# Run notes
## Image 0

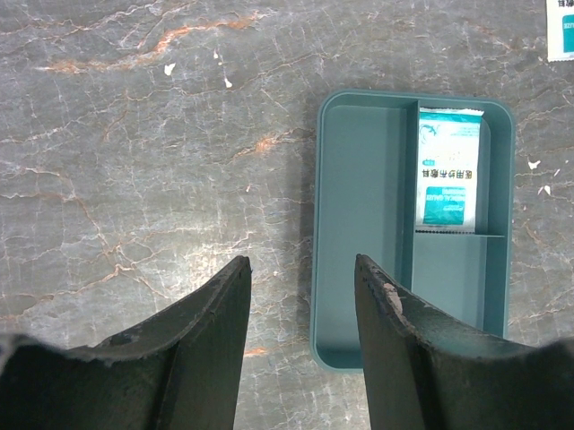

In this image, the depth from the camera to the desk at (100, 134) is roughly 31.2 centimeters.
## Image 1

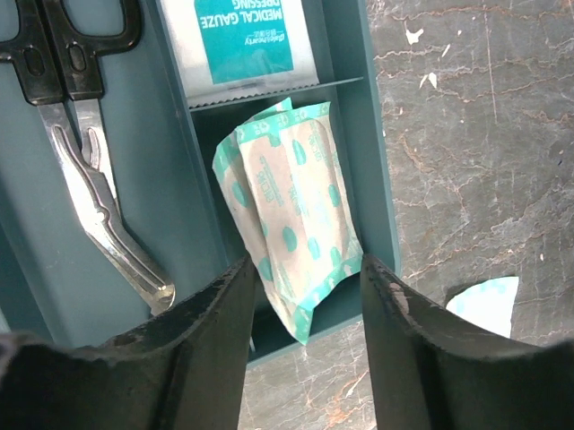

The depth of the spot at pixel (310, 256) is 15.3 centimeters.
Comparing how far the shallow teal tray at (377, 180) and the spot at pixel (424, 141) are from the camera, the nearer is the shallow teal tray at (377, 180).
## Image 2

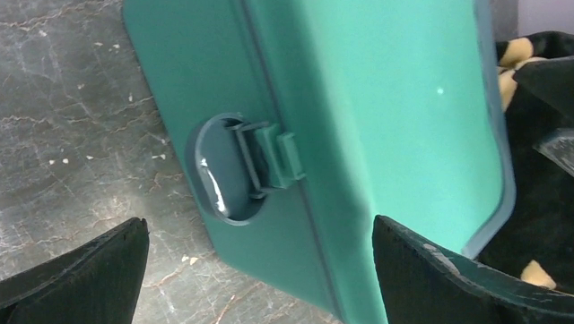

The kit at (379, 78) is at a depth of 15.9 centimeters.
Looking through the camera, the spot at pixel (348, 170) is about 15.1 centimeters away.
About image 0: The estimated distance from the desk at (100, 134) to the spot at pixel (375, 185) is 22.4 centimeters.
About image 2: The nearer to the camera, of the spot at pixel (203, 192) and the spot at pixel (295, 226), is the spot at pixel (203, 192).
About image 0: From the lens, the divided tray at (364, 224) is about 31.8 centimeters away.
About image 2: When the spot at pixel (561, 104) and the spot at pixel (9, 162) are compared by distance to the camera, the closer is the spot at pixel (9, 162).
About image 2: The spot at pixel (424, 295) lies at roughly 10.1 centimeters from the camera.
